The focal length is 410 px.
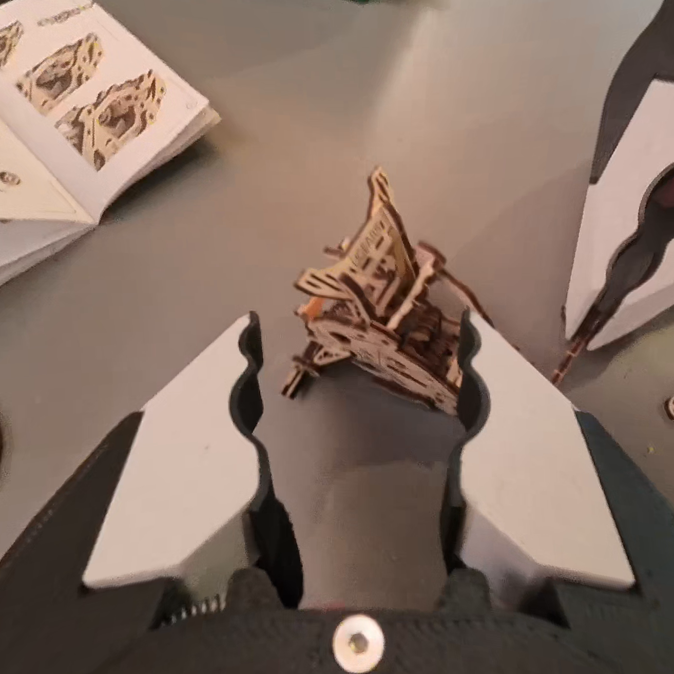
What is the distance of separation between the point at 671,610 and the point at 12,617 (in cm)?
8.9

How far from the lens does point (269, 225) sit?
0.230m

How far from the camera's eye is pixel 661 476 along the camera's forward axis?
176mm

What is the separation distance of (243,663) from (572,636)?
0.133 ft

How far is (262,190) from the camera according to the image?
0.239 m

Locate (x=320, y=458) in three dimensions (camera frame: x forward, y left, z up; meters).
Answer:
(0.181, 0.006, -0.055)

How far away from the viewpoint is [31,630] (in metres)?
0.055

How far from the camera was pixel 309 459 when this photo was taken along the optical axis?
18.1 centimetres

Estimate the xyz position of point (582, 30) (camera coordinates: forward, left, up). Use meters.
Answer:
(0.295, -0.176, 0.215)

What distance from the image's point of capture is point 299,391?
0.632 ft

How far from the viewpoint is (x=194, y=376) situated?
10.3 cm

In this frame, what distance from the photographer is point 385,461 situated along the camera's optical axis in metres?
0.180

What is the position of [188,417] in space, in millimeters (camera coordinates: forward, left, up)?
(90, 31, -18)

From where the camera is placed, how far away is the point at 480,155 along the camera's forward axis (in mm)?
250
